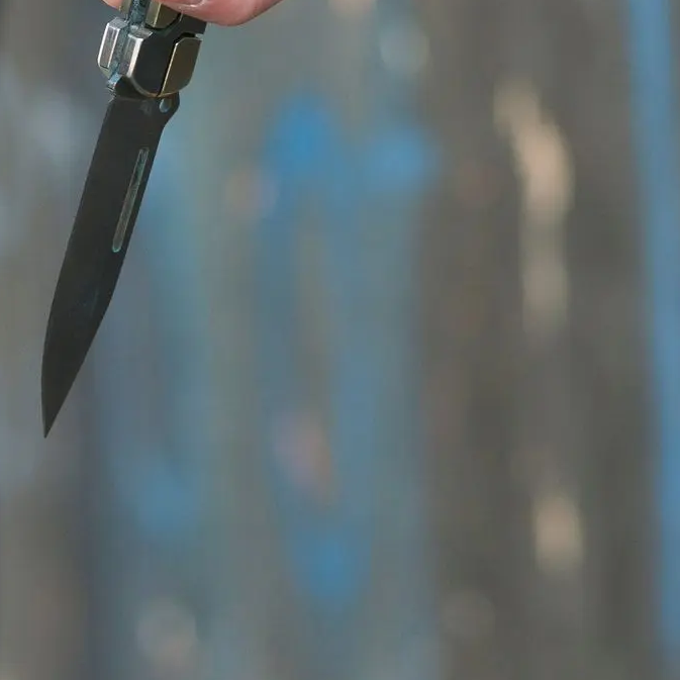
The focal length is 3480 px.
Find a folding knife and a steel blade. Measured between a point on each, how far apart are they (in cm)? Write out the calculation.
Folding knife: pixel (127, 130), depth ≈ 77.7 cm
Steel blade: pixel (100, 240), depth ≈ 77.8 cm
Gap in the image plane ≈ 2.5 cm
Depth gap = 77.8 - 77.7 = 0.1 cm
Distance = √(gap in the image plane² + depth gap²) = √(2.5² + 0.1²) = 2.5 cm
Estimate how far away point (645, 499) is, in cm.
114.8
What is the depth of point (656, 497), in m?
1.14
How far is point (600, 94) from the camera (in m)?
1.17
